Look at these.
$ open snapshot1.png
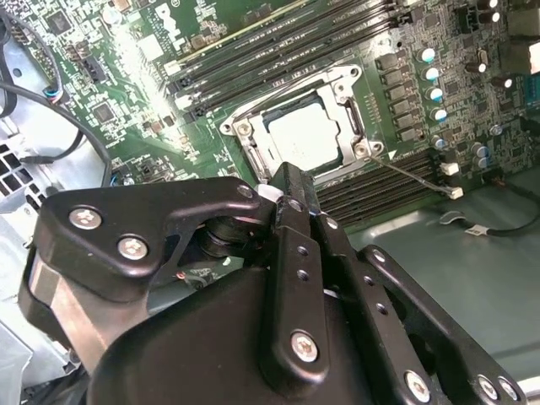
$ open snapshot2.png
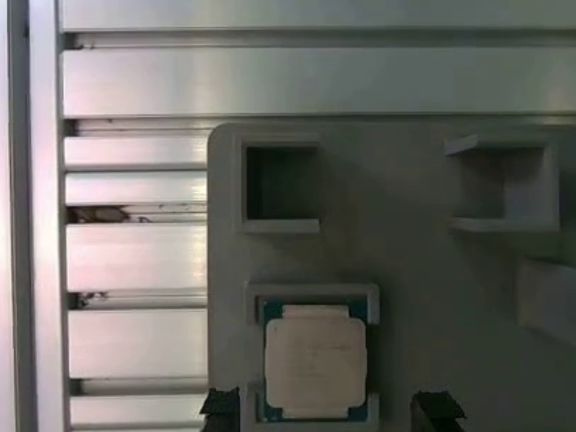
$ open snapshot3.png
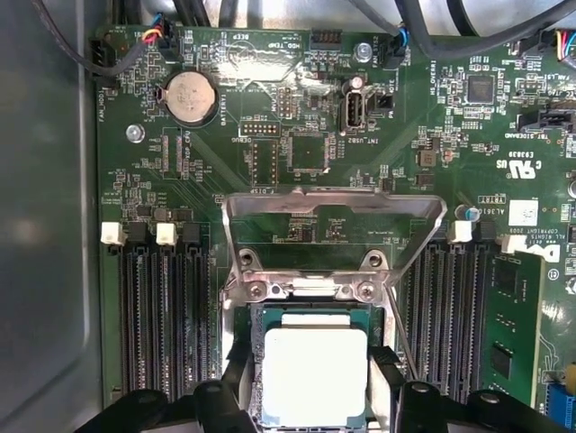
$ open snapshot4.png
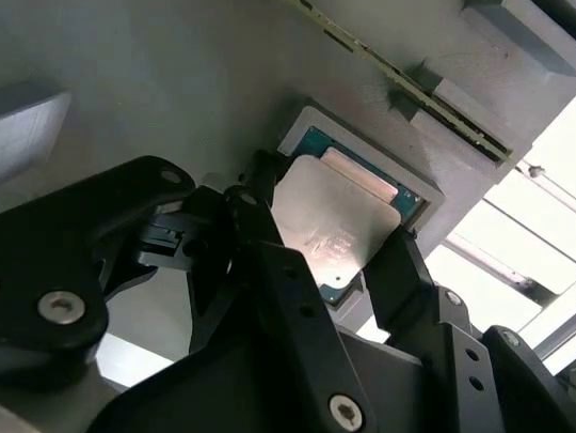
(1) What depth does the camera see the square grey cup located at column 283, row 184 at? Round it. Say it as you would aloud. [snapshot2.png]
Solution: Twenty-five centimetres
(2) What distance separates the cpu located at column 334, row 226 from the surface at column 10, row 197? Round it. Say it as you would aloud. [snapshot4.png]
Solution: Twelve centimetres
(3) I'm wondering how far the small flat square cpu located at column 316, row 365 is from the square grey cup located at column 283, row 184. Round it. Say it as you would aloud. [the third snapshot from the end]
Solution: Eight centimetres
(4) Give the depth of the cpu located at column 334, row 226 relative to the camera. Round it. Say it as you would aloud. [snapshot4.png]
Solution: Fourteen centimetres
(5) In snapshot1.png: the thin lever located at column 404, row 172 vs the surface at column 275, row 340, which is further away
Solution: The thin lever located at column 404, row 172
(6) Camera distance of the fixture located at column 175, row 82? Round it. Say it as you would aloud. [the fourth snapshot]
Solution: Fourteen centimetres
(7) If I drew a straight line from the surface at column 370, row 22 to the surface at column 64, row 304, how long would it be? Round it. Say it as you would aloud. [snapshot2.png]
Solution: Nineteen centimetres
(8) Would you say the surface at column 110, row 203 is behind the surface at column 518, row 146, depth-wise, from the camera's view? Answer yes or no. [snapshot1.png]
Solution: No
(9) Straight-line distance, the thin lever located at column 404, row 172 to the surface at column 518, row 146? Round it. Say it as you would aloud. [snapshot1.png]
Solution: Nine centimetres
